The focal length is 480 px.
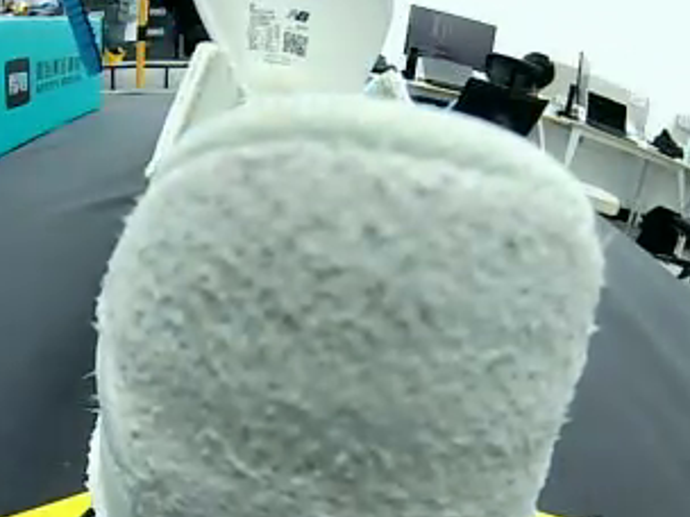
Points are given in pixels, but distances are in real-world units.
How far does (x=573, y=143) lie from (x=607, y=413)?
324.7 cm

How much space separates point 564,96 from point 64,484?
11.709 ft

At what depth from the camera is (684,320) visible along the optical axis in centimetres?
29.8

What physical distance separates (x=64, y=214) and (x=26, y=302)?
12.0 centimetres

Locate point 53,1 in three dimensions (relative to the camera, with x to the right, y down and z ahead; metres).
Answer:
(-1.911, -1.875, 2.520)

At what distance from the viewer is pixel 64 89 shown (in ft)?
1.812

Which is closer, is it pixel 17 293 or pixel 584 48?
pixel 17 293

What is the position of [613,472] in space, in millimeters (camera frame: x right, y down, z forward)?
(110, 80, 155)

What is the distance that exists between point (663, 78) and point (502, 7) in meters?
1.596

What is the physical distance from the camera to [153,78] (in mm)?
2737

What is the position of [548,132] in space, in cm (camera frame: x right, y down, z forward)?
(143.2, -90.6, 308.3)

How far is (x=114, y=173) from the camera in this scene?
37.9cm

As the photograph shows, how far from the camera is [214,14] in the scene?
140 mm

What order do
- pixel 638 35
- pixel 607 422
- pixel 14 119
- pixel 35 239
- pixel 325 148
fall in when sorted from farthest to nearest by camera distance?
pixel 638 35
pixel 14 119
pixel 35 239
pixel 607 422
pixel 325 148

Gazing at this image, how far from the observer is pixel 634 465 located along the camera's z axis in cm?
15.9

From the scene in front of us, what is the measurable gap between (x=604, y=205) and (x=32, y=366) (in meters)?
2.786

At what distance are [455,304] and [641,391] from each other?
22.3 centimetres

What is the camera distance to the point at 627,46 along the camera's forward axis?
308.3 centimetres

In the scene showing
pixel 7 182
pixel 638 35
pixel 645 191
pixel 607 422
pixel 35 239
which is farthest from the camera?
pixel 645 191

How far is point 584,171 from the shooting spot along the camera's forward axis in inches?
131.50

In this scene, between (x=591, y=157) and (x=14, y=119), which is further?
(x=591, y=157)

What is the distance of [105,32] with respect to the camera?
2.397m

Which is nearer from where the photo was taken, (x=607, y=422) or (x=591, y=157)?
(x=607, y=422)
